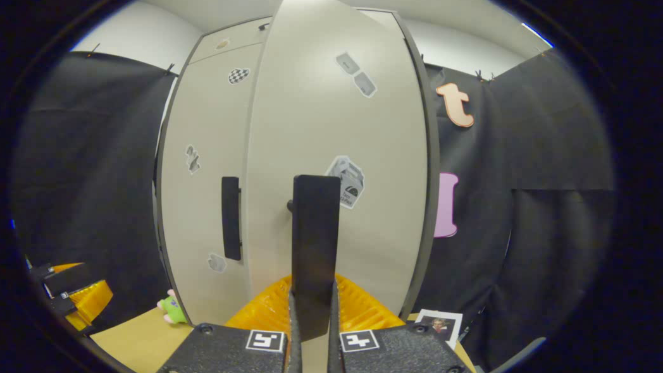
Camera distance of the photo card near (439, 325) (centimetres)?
45.3 cm
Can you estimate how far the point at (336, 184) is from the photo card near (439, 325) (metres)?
0.725 m
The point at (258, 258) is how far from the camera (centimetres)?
30.4 cm
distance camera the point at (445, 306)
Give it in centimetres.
77.4 cm
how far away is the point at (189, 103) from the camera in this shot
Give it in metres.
0.322 m
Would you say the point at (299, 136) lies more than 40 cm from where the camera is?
No
